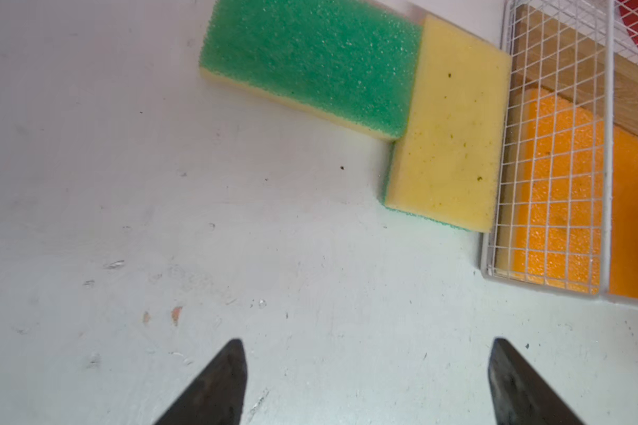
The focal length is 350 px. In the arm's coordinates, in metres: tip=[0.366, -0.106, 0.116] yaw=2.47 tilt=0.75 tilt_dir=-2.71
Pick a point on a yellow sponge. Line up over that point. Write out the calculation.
Yellow sponge: at (445, 155)
Going straight down, the gripper lands at: (287, 298)
Error right in the picture ≈ 0.088 m
Error up in the picture ≈ 0.076 m
Picture right, in the arm's axes = (cos(yaw), sin(yaw)) = (cos(2.47), sin(2.47)) = (-0.783, 0.622)
Picture up, in the arm's axes = (-sin(yaw), cos(yaw)) = (-0.622, -0.783)
Move = error right * picture right + error up * picture up = 0.088 * (-0.783, 0.622) + 0.076 * (-0.622, -0.783) = (-0.116, -0.005) m
Goal = tip + move = (0.366, -0.106) + (-0.116, -0.005) = (0.250, -0.111) m
Distance to move = sqrt((-0.116)^2 + (-0.005)^2) = 0.116 m
Lined up to begin with (within 0.02 m)? 0.116 >= 0.02, so no
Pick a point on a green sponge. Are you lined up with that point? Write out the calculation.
Green sponge: at (302, 43)
Going straight down, the gripper lands at: (287, 298)
Error right in the picture ≈ -0.001 m
Error up in the picture ≈ 0.127 m
Picture right, in the arm's axes = (cos(yaw), sin(yaw)) = (cos(2.47), sin(2.47)) = (-0.783, 0.622)
Picture up, in the arm's axes = (-sin(yaw), cos(yaw)) = (-0.622, -0.783)
Move = error right * picture right + error up * picture up = -0.001 * (-0.783, 0.622) + 0.127 * (-0.622, -0.783) = (-0.078, -0.100) m
Goal = tip + move = (0.366, -0.106) + (-0.078, -0.100) = (0.288, -0.206) m
Distance to move = sqrt((-0.078)^2 + (-0.100)^2) = 0.127 m
Lined up (within 0.02 m)? 0.127 >= 0.02, so no
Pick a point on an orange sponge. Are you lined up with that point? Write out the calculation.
Orange sponge: at (554, 236)
Going straight down, the gripper lands at: (287, 298)
Error right in the picture ≈ 0.155 m
Error up in the picture ≈ 0.030 m
Picture right, in the arm's axes = (cos(yaw), sin(yaw)) = (cos(2.47), sin(2.47)) = (-0.783, 0.622)
Picture up, in the arm's axes = (-sin(yaw), cos(yaw)) = (-0.622, -0.783)
Move = error right * picture right + error up * picture up = 0.155 * (-0.783, 0.622) + 0.030 * (-0.622, -0.783) = (-0.140, 0.073) m
Goal = tip + move = (0.366, -0.106) + (-0.140, 0.073) = (0.226, -0.033) m
Distance to move = sqrt((-0.140)^2 + 0.073^2) = 0.158 m
Lined up (within 0.02 m)? 0.158 >= 0.02, so no
